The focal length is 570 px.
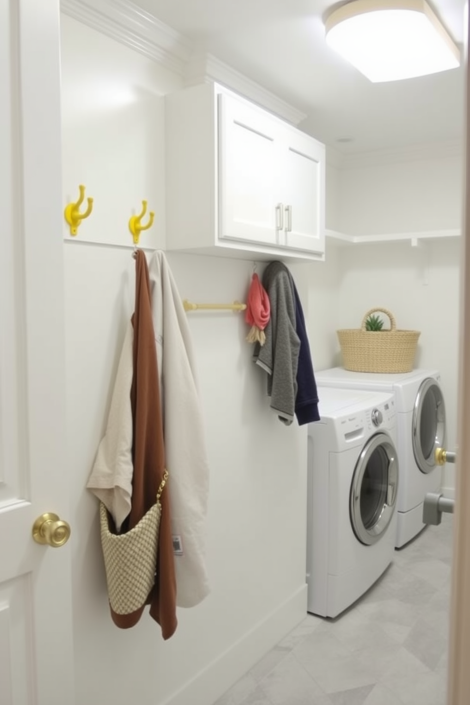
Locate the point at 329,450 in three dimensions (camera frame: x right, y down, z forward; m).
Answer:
(0.41, 0.43, 2.52)

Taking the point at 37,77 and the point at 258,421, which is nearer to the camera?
the point at 37,77

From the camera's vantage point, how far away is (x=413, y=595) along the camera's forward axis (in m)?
2.79

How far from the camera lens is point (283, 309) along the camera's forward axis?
223 cm

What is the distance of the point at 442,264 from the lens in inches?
143

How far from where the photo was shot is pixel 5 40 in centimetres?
110

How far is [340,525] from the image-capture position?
2.54 meters

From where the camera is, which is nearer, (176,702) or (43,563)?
(43,563)

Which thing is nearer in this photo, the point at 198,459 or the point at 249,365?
the point at 198,459

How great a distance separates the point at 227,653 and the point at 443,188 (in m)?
2.88

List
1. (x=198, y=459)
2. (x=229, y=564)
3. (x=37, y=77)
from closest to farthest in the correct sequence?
(x=37, y=77) < (x=198, y=459) < (x=229, y=564)

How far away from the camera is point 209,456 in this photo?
6.73ft

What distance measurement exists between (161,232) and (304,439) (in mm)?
1181

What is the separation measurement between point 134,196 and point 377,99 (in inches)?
55.6

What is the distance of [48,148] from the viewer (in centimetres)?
118

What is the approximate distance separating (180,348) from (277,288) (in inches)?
25.6

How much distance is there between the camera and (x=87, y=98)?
1593 millimetres

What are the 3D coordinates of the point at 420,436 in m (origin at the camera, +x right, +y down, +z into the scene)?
(1.10, 0.50, 3.41)

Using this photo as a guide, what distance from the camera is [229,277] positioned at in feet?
7.05

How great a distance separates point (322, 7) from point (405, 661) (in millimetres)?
2386

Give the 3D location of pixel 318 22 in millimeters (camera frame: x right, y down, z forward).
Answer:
(266, -1051, 1827)

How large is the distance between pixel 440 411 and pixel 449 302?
0.69 metres

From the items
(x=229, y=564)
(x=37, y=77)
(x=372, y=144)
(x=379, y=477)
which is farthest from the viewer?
(x=372, y=144)
